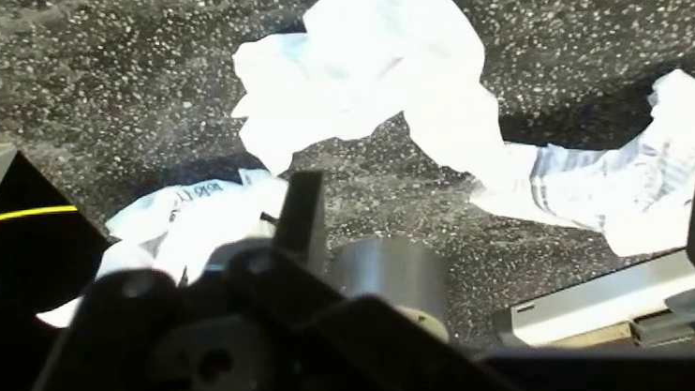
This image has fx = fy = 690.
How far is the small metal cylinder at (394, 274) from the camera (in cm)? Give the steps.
Real size ≈ 8.1 cm
Edges: (337, 249), (448, 298)
Size in the image = √((448 − 337)² + (298 − 249)²) = 121 px
Depth = focal length × real size ÷ size in the image = 690 × 8.1 ÷ 121 = 46.2 cm
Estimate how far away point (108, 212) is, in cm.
45.1
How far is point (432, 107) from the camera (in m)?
0.33
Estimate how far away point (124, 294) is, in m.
0.10
